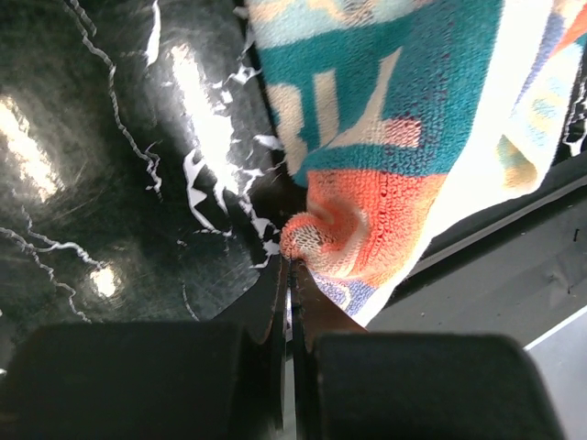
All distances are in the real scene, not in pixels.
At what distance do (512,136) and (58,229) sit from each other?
8.25 inches

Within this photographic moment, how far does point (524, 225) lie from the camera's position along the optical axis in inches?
9.66

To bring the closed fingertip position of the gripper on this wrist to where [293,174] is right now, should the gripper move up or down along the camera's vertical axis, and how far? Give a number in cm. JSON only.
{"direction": "up", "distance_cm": 4.0}

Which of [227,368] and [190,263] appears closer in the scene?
[227,368]

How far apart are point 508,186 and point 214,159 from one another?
0.530 ft

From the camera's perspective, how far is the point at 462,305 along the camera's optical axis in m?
0.243

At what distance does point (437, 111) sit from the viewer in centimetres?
11.2

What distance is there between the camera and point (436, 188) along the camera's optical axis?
0.397ft

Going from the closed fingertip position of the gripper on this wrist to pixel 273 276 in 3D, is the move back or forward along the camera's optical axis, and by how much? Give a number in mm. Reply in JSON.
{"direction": "back", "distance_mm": 30}

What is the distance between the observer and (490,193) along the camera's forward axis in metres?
0.199

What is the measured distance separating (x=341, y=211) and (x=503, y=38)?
0.074 metres

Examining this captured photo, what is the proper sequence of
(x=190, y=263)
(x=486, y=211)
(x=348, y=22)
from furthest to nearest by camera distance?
(x=486, y=211)
(x=190, y=263)
(x=348, y=22)

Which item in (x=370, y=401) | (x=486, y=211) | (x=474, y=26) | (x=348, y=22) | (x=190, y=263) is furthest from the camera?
(x=486, y=211)

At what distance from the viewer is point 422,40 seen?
114mm

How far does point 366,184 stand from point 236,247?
2.60 inches

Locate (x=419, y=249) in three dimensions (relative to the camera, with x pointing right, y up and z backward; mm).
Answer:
(47, -10, -134)

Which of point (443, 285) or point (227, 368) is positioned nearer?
point (227, 368)

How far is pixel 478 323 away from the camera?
0.845 ft

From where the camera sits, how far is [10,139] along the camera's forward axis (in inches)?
4.42

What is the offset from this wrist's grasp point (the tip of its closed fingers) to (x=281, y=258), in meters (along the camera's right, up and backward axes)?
(-0.004, 0.005, 0.004)

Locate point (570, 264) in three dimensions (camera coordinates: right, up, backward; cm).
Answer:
(22.1, -3.3, -28.4)

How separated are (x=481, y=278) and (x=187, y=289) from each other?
0.637ft

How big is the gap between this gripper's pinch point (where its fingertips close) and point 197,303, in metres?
0.047

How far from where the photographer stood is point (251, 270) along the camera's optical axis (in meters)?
0.167

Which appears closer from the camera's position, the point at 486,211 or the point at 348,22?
the point at 348,22

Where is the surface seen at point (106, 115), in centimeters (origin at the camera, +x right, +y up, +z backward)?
(-6.4, 3.7, -12.1)
